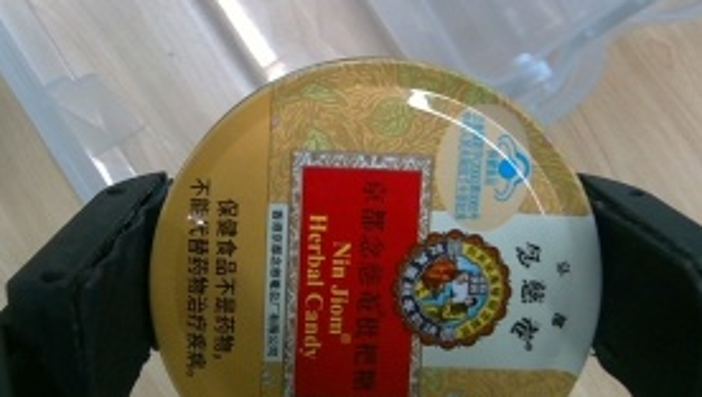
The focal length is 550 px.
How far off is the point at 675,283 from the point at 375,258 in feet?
0.126

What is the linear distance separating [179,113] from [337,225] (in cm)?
21.7

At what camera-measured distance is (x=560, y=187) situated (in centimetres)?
8.2

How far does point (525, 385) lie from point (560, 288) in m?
0.015

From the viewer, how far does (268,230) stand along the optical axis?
0.258 ft

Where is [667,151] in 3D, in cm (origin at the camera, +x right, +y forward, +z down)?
(17.7, 31.9, -2.7)

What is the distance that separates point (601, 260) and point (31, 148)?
0.263 meters

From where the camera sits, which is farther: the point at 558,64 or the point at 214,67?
the point at 558,64

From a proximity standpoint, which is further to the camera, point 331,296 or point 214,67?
point 214,67

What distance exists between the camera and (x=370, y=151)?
0.256 ft

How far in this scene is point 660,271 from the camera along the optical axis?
7.6 cm

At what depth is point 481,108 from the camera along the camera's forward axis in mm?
79

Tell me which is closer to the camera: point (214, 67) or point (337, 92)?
point (337, 92)

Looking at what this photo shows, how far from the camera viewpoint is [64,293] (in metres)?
0.063

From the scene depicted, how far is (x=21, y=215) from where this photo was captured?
0.845 ft

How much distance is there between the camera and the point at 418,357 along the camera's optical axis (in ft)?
0.267

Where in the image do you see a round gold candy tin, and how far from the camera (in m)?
[372, 268], 0.080 m

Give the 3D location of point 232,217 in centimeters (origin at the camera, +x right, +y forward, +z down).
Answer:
(-1.7, 7.8, 0.3)
